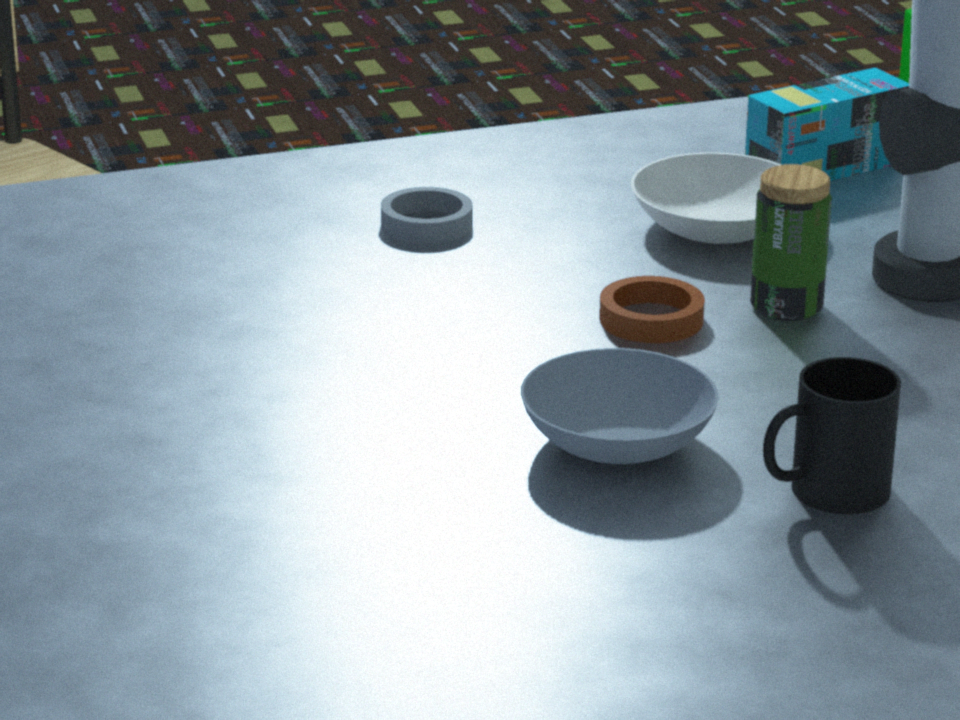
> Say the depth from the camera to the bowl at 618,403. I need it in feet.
7.2
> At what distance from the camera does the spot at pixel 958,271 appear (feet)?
7.8
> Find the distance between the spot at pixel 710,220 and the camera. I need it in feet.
8.1
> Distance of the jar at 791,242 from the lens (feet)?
7.6
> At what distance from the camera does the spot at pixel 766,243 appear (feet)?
7.6
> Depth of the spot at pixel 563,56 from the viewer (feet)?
18.6
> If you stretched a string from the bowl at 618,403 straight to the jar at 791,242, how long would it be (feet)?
0.9
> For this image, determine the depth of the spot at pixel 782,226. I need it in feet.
7.6
